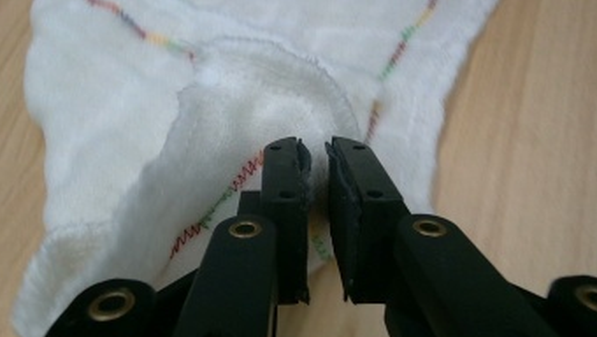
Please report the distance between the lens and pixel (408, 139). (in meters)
0.159 m
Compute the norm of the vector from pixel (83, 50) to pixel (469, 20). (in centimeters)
19.1 cm
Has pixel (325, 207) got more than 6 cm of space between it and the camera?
yes
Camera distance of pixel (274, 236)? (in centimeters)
7.4 cm
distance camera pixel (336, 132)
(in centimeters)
13.2 cm
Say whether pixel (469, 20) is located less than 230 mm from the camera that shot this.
yes
